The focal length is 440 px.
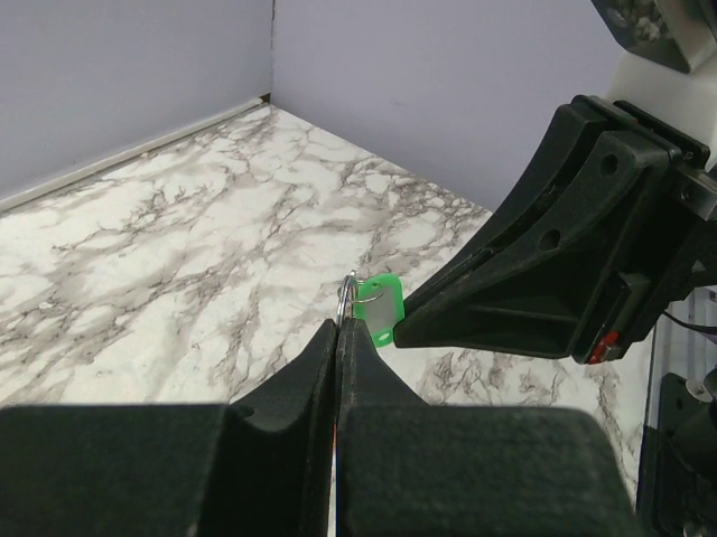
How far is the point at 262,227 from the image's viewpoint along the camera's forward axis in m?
0.561

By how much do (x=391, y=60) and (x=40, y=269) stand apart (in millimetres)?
560

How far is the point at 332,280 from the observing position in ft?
1.704

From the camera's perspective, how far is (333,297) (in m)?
0.501

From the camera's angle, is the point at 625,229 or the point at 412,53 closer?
the point at 625,229

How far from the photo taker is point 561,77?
0.586 metres

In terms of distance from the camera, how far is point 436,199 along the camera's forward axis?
0.687 m

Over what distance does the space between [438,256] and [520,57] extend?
0.978 feet

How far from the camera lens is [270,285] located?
49.5 centimetres

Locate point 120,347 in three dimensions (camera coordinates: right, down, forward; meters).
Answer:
(-0.225, 0.068, 0.405)

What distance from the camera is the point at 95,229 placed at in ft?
1.653

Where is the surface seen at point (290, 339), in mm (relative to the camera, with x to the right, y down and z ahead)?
(-73, 67, 449)

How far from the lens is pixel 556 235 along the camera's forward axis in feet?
0.558

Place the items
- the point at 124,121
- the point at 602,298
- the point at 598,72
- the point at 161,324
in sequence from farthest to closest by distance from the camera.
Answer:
the point at 124,121 → the point at 598,72 → the point at 161,324 → the point at 602,298

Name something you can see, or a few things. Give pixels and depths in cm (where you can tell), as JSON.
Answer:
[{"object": "metal keyring", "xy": [350, 291]}, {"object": "green key", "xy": [379, 309], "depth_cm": 18.9}]

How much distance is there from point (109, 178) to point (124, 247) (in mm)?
141

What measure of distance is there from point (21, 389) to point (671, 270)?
17.95 inches

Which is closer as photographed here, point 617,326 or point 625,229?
point 625,229
